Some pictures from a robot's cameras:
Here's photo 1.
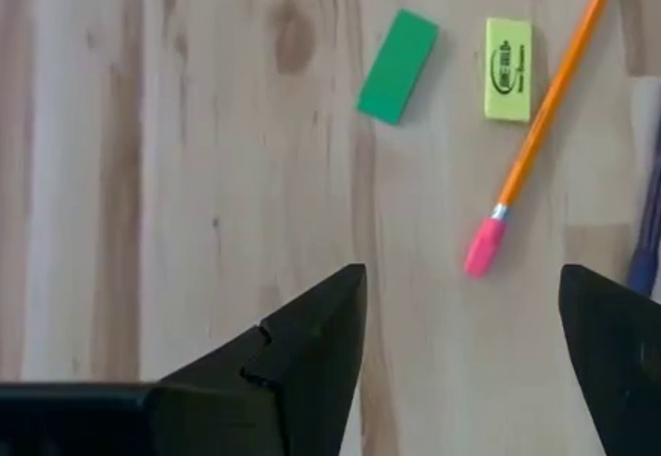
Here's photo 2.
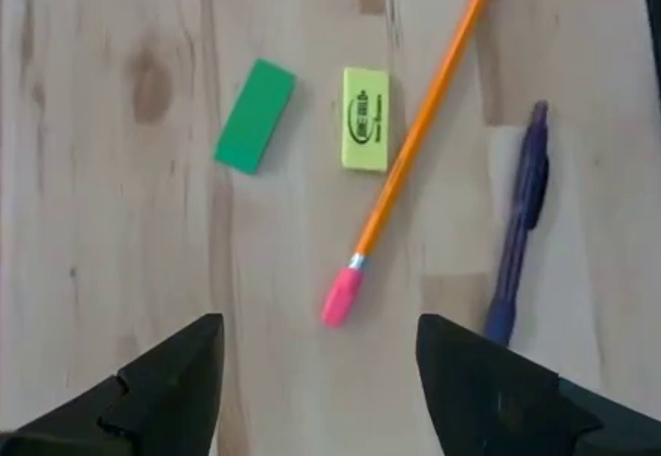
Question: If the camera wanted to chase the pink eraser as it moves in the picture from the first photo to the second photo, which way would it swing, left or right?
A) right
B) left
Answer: B

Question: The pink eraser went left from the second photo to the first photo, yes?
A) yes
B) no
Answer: B

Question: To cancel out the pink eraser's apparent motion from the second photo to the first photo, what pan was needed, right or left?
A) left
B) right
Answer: B

